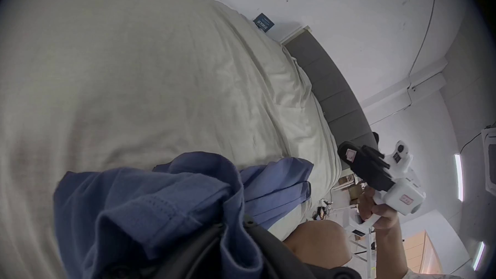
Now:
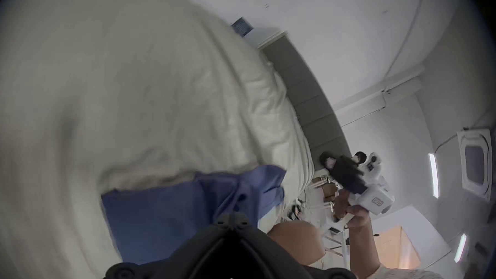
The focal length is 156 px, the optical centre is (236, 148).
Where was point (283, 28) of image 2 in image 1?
[304, 23]
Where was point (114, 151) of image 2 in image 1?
[127, 131]
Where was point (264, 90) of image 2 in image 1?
[289, 83]
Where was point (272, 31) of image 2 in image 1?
[294, 26]
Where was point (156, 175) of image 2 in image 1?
[171, 158]
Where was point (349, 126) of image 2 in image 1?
[375, 125]
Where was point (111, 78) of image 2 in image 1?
[129, 62]
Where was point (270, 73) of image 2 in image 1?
[295, 67]
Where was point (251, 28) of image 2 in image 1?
[272, 24]
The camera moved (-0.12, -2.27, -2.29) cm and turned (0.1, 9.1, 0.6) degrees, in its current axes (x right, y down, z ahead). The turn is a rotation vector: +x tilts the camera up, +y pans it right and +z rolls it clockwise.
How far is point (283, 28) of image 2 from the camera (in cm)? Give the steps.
Same point in image 1: (304, 23)
Lens distortion: too large to triangulate
Depth by eye ~ 110.8 cm
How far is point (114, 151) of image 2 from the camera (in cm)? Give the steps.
Same point in image 1: (127, 131)
Lens distortion: too large to triangulate
Depth by eye ~ 16.1 cm
